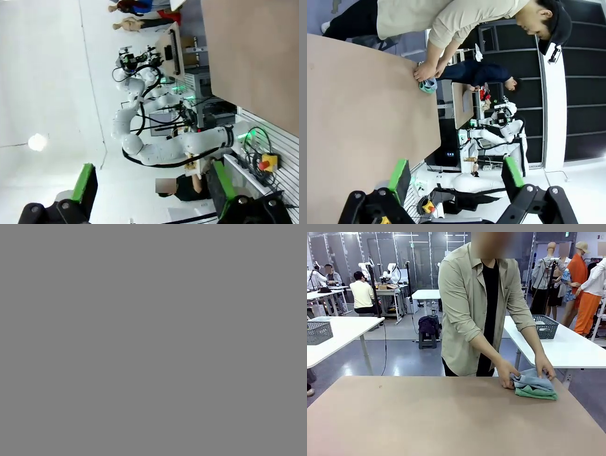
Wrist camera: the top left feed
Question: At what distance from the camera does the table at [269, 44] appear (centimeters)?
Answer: Around 58.6 centimeters.

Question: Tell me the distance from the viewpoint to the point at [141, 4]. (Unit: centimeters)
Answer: Looks like 413.9 centimeters.

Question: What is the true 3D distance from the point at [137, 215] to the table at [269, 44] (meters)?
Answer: Just about 3.341 meters.

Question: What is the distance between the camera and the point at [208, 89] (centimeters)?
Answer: Maybe 230.1 centimeters.

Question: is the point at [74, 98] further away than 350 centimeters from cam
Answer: yes

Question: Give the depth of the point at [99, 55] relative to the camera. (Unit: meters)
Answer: About 4.912 meters from the camera.

